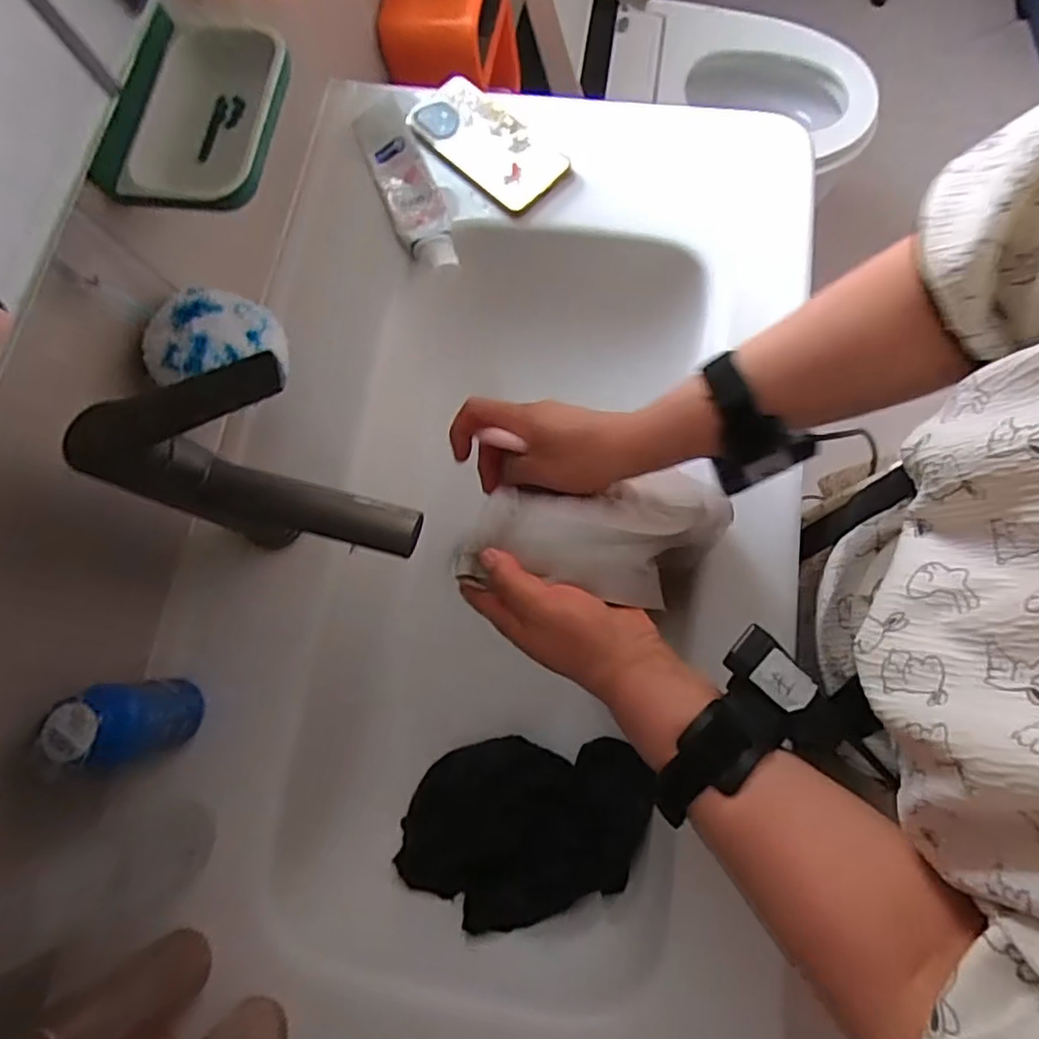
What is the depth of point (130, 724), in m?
0.40
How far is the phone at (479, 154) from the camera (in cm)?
60.2
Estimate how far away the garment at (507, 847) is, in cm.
51.4
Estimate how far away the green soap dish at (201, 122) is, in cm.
41.5
